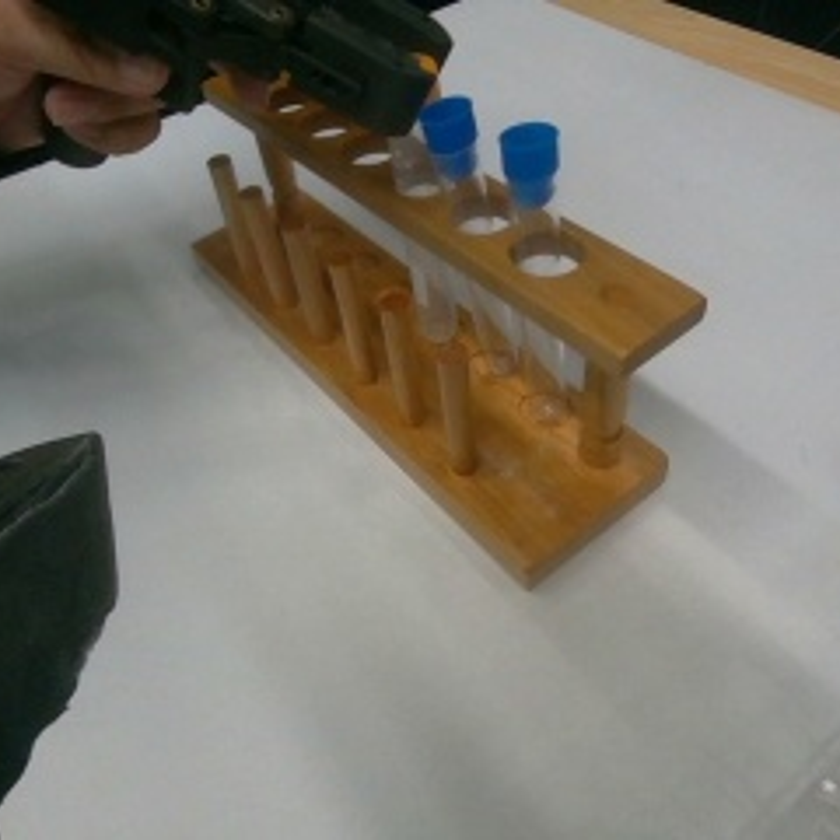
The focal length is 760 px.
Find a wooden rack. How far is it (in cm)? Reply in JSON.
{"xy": [537, 481], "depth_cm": 26.1}
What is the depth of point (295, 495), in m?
0.287
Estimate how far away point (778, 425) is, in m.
0.286
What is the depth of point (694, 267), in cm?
34.9
